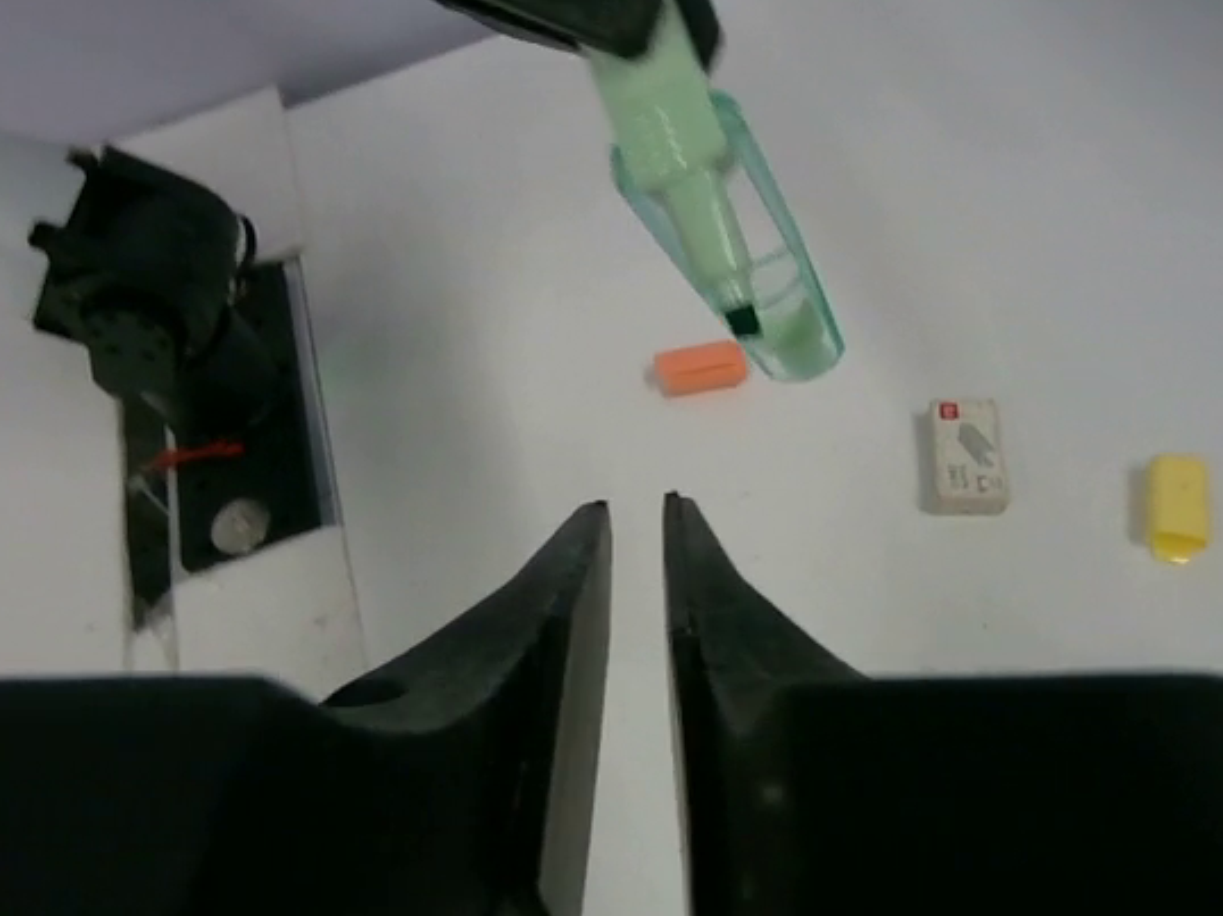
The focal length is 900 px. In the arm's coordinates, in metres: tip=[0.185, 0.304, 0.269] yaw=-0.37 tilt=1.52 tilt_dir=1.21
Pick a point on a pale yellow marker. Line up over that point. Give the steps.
Pale yellow marker: at (1176, 476)
Spot straight below the gripper: (737, 837)
Offset right in the picture ≈ 0.197 m
Offset up in the picture ≈ 0.131 m
Picture right, in the arm's axes = (cos(yaw), sin(yaw)) = (cos(-0.37), sin(-0.37)) = (0.932, -0.362)
Picture up, in the arm's axes = (-sin(yaw), cos(yaw)) = (0.362, 0.932)
Move = offset right * picture right + offset up * picture up = 0.197 * (0.932, -0.362) + 0.131 * (0.362, 0.932) = (0.231, 0.051) m
Goal = tip + move = (0.185, 0.304) + (0.231, 0.051) = (0.416, 0.355) m
Length of the move = sqrt(0.231^2 + 0.051^2) = 0.237 m
Lined up already (within 0.02 m)? 0.237 >= 0.02, so no
